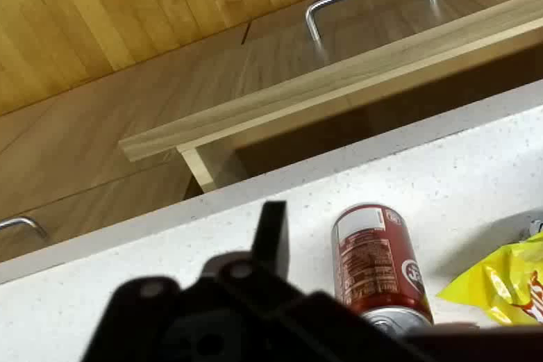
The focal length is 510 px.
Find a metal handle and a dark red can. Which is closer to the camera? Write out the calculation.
Metal handle: pixel (17, 220), depth ≈ 50.9 cm
Dark red can: pixel (378, 281), depth ≈ 29.5 cm
Comparison: 29.5 < 50.9
Answer: dark red can
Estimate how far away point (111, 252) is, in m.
0.381
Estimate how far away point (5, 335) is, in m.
0.418
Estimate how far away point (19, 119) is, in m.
1.053
